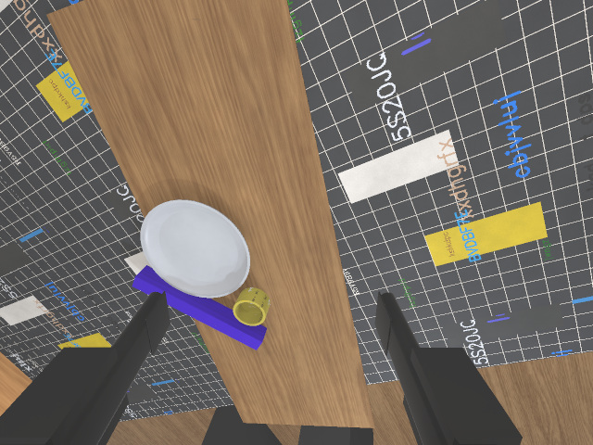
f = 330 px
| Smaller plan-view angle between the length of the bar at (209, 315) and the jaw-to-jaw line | 27 degrees |
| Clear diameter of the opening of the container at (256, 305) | 34mm |
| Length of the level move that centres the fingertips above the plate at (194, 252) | 170mm |
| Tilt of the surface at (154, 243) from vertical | 68 degrees |
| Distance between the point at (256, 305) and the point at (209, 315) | 58mm |
